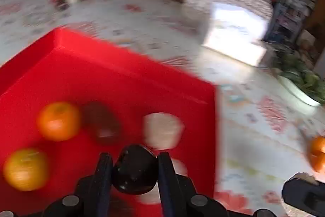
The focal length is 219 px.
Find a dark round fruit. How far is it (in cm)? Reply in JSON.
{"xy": [134, 172], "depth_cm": 11.0}
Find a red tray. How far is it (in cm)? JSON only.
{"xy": [135, 75], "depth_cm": 28.9}
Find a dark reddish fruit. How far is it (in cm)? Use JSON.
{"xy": [103, 124], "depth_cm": 18.9}
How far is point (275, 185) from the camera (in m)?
0.215
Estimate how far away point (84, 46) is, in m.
0.285
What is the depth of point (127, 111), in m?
0.242
